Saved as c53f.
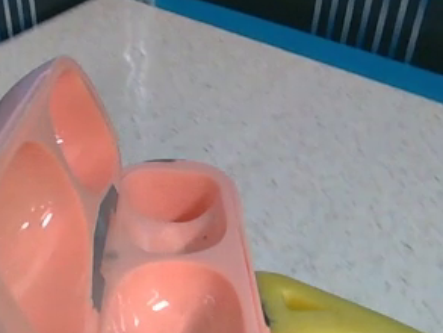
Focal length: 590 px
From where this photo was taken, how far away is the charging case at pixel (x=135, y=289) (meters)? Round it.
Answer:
Relative to the camera, the charging case at pixel (x=135, y=289) sits at a depth of 0.07 m.
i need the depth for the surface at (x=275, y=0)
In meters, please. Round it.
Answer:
Relative to the camera, the surface at (x=275, y=0) sits at a depth of 0.70 m.
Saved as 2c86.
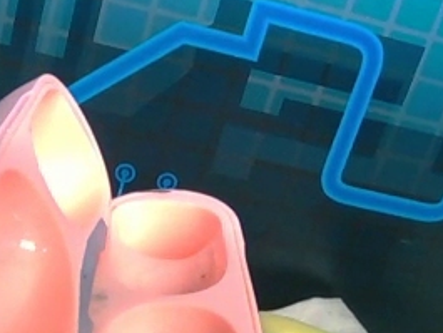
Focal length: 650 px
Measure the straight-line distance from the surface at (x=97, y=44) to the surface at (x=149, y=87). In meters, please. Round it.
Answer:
The estimated distance from the surface at (x=149, y=87) to the surface at (x=97, y=44) is 0.06 m.
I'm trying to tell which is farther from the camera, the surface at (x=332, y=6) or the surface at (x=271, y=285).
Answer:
Between the surface at (x=332, y=6) and the surface at (x=271, y=285), the greater distance from the camera belongs to the surface at (x=271, y=285).
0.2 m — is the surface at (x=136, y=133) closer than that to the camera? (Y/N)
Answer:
N
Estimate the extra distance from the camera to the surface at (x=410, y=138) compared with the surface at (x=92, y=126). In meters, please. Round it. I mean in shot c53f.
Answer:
The depth of the surface at (x=410, y=138) minus the depth of the surface at (x=92, y=126) comes out to 0.44 m.
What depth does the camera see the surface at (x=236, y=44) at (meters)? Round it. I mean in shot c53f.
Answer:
The surface at (x=236, y=44) lies at roughly 0.65 m from the camera.
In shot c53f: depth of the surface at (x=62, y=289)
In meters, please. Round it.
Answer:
The surface at (x=62, y=289) is at a depth of 0.07 m.
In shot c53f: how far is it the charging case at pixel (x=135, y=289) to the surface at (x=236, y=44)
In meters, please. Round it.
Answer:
The actual distance between the charging case at pixel (x=135, y=289) and the surface at (x=236, y=44) is close to 0.60 m.
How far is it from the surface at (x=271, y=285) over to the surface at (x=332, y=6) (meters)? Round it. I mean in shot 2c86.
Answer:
The direct distance between the surface at (x=271, y=285) and the surface at (x=332, y=6) works out to 0.26 m.
